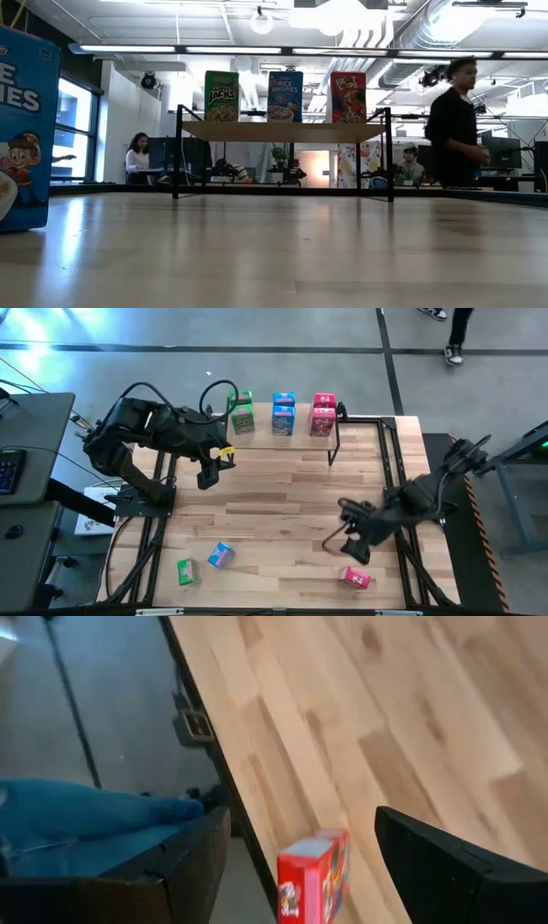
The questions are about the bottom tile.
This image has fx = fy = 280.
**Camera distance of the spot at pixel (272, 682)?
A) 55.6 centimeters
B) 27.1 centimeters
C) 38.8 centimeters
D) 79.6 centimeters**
C) 38.8 centimeters

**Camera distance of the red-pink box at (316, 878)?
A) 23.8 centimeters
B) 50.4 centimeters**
A) 23.8 centimeters

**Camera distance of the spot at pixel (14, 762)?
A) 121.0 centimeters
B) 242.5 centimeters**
B) 242.5 centimeters

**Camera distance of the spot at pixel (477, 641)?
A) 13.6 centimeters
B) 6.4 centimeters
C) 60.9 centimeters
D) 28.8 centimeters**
D) 28.8 centimeters

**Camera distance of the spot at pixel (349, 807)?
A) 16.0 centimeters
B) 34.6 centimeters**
B) 34.6 centimeters

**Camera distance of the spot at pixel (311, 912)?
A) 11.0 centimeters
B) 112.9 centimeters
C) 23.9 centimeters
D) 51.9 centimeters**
C) 23.9 centimeters

